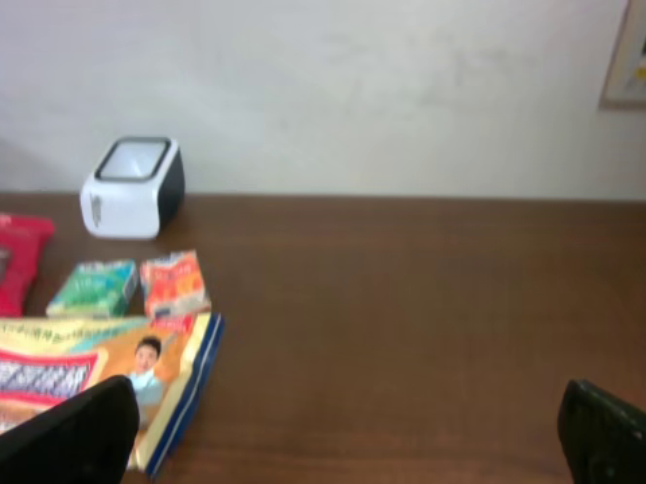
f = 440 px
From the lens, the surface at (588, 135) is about 57.8 cm away.
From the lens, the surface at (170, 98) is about 58.6 cm away.
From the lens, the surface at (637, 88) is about 54.4 cm away.
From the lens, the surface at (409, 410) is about 30.2 cm away.
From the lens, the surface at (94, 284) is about 39.1 cm away.
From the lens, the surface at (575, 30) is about 51.8 cm away.
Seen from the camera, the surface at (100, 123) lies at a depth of 60.7 cm.
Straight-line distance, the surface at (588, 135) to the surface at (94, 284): 62.4 cm.
